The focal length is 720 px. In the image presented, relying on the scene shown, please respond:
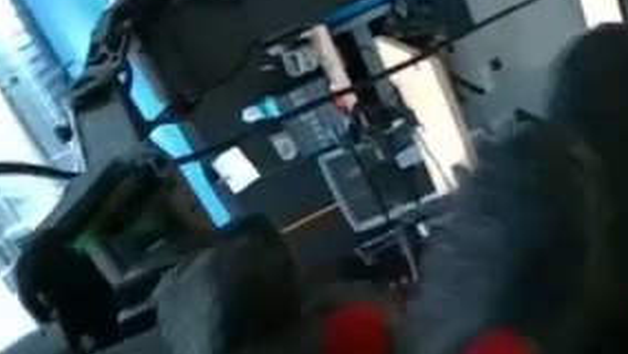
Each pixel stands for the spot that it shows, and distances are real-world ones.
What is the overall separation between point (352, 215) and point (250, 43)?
3.36 m

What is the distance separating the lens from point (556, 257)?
0.275 feet

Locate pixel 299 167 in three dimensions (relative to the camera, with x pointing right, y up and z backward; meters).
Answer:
(-0.087, 0.065, -5.356)

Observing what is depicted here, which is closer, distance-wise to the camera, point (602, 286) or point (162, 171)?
point (602, 286)

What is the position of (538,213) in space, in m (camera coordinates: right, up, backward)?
(0.027, -0.004, -0.084)

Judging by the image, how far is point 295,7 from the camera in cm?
55.5

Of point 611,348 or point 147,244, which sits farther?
point 147,244

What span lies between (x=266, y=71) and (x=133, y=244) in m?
4.93

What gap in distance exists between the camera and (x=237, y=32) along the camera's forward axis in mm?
552

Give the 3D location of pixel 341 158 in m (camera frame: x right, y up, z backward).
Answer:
(0.159, 0.095, -3.854)

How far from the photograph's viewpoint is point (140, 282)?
0.29 metres

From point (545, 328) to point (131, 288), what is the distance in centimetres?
23.7

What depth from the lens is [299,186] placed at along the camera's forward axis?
5373 millimetres

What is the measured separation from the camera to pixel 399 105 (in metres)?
2.78

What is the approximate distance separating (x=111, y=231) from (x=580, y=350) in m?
0.25

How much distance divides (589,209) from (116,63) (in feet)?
1.49

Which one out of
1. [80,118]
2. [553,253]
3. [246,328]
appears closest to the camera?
[553,253]

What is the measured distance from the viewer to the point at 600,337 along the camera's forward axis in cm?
9.1

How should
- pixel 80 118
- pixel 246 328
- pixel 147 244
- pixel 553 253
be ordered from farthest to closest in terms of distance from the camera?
pixel 80 118
pixel 147 244
pixel 246 328
pixel 553 253

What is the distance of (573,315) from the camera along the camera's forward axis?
0.278 feet

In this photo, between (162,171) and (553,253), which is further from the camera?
(162,171)

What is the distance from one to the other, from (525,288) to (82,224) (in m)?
0.25

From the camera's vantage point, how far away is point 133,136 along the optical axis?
42.8 cm
